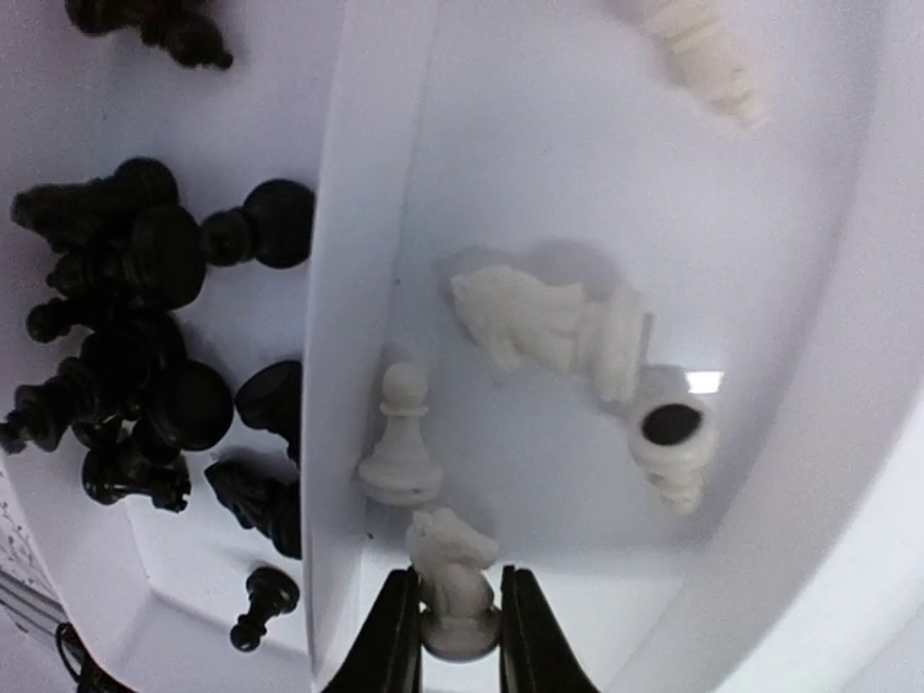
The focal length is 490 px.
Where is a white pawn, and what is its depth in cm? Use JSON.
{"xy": [399, 475], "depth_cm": 8.8}
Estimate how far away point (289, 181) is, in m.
0.080
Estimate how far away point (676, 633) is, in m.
0.105
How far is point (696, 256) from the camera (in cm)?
7.5
